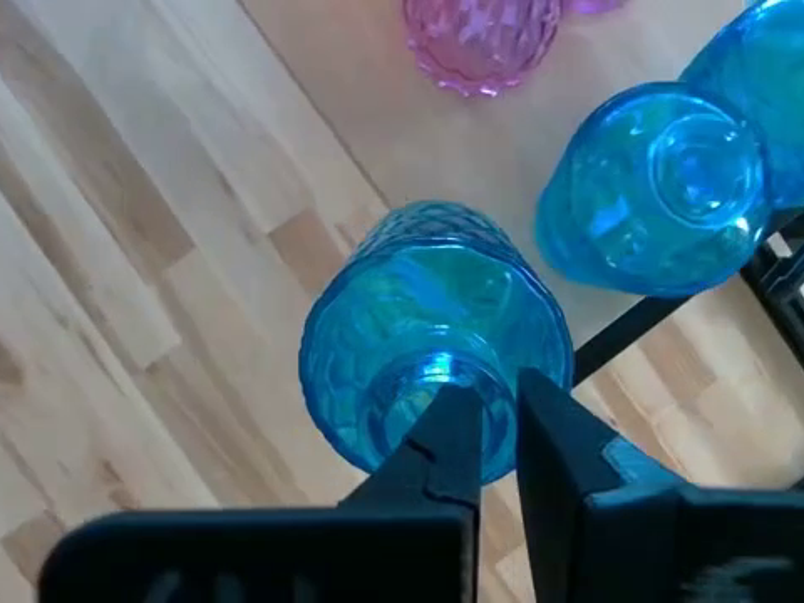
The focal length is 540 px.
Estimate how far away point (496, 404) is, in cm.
9.3
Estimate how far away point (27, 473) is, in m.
0.366
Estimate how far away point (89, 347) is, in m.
0.371
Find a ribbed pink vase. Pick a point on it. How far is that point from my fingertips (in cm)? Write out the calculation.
Where the fingertips would meet: at (495, 393), depth ≈ 10.9 cm
Ribbed pink vase: at (478, 39), depth ≈ 20.9 cm
Forward = object depth - fingertip depth = 20.9 - 10.9 = 10.0 cm
Right of the fingertips ≈ 0.3 cm
Down from the fingertips ≈ -12.0 cm
Straight-line distance = √(forward² + right² + down²) = √(10.0² + 0.3² + (-12.0)²) = 15.6 cm
